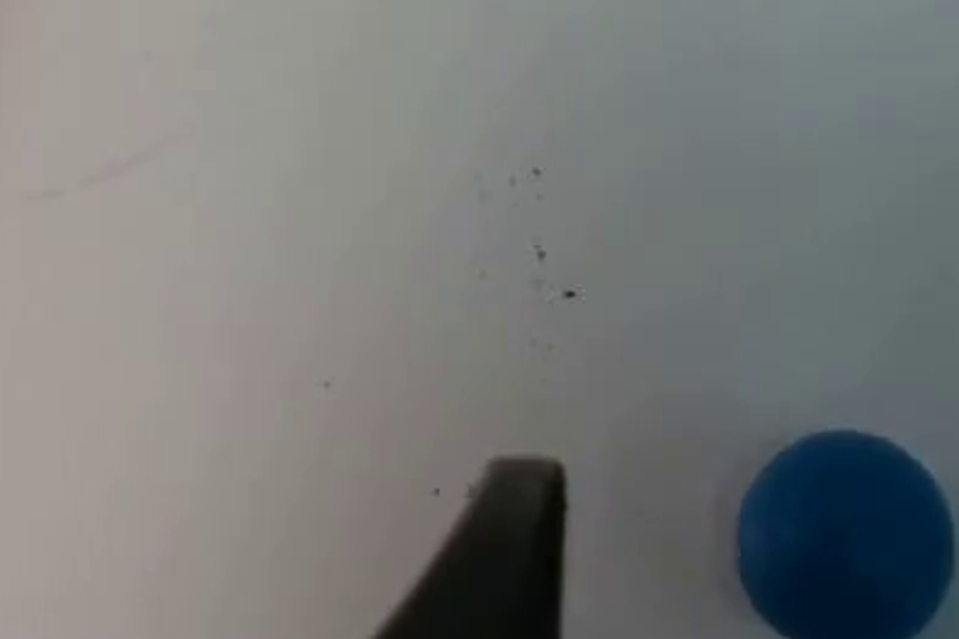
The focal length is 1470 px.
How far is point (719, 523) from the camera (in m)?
0.322
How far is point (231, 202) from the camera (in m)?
0.348
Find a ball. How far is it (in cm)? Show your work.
Position in the image: (846, 543)
Endpoints: (736, 544), (952, 544)
Span in the image = 952 − 736 = 216 px
Real span ≈ 4.2 cm
Distance from the camera = focal length × real span / span in the image = 1470 × 4.2 / 216 = 28.6 cm
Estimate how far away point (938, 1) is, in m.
0.369
